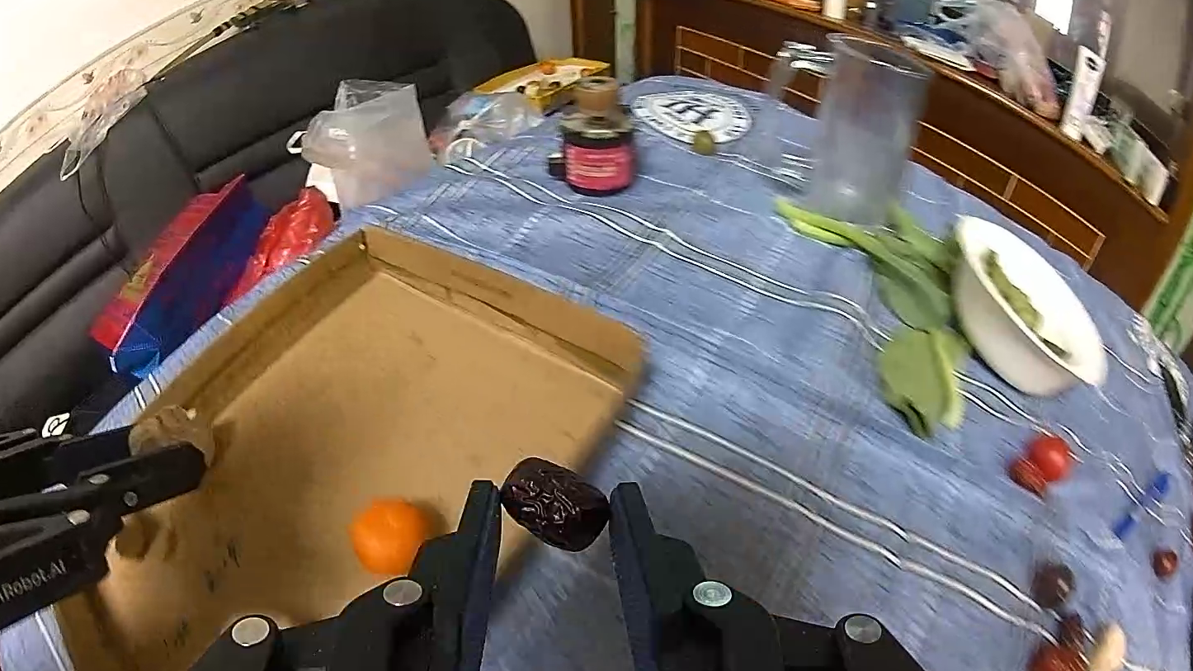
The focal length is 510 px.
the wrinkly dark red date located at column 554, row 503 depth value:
12 cm.
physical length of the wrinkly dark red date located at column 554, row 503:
3 cm.
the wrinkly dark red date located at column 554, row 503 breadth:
2 cm.
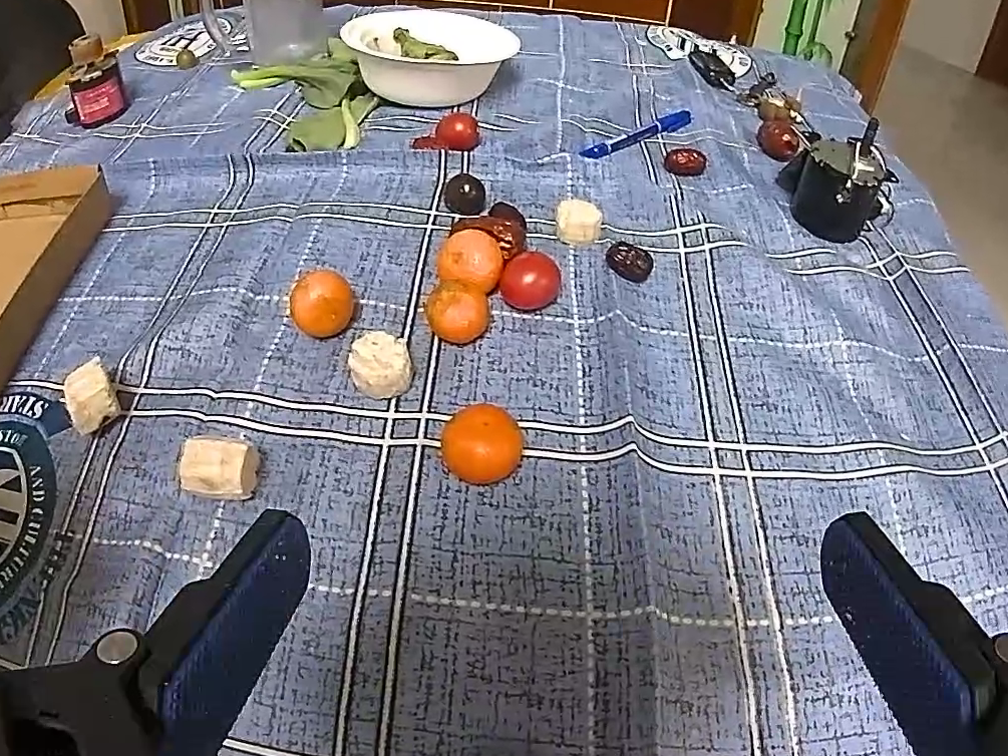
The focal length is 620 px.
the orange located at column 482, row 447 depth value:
24 cm.
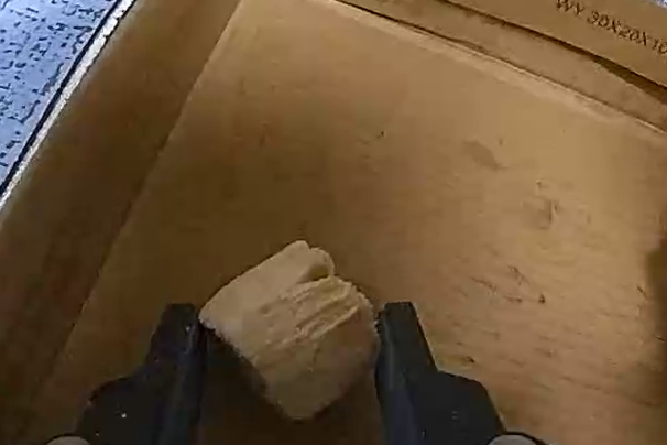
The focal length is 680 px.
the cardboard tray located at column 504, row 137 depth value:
17 cm.
